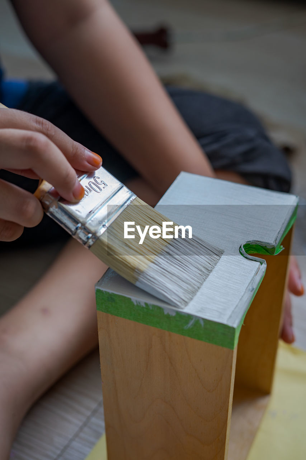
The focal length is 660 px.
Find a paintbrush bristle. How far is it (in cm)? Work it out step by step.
Position in the image: (157, 256)
Edge pixels: (104, 231), (205, 279)
Size in the image = √((205 - 104)² + (279 - 231)²) = 112 px
Real size ≈ 7.3 cm
Depth = focal length × real size / size in the image = 660 × 7.3 / 112 = 43.0 cm
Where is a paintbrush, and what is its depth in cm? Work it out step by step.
Position in the image: (131, 241)
Edge pixels: (43, 180), (203, 281)
Size in the image = √((203 - 43)² + (281 - 180)²) = 189 px
Real size ≈ 12.3 cm
Depth = focal length × real size / size in the image = 660 × 12.3 / 189 = 43.0 cm
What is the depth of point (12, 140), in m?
0.39
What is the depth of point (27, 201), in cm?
41.2
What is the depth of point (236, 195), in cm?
52.0
